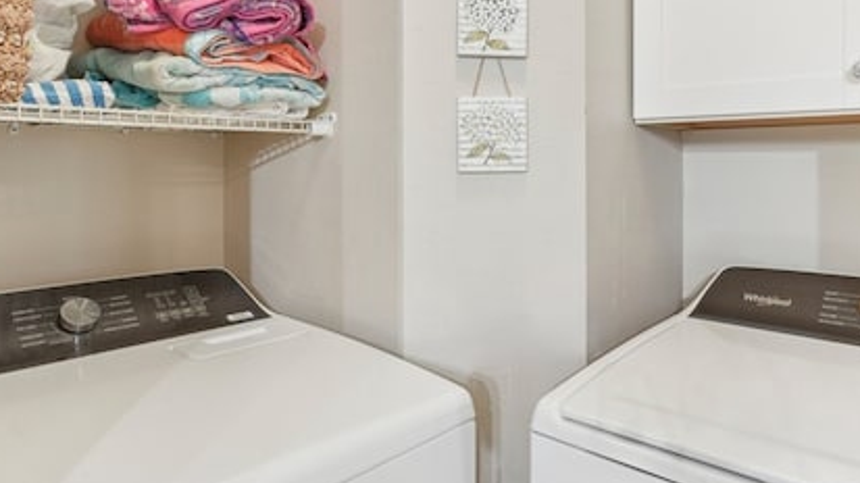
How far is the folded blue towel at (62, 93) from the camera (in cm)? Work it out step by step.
Endpoints: (22, 92), (116, 95)
Real size ≈ 15.9 cm
Size in pixels = √((116 - 22)² + (95 - 92)²) = 94 px
Focal length ≈ 590 px
Distance from the camera = focal length × real size / size in pixels = 590 × 15.9 / 94 = 99.8 cm
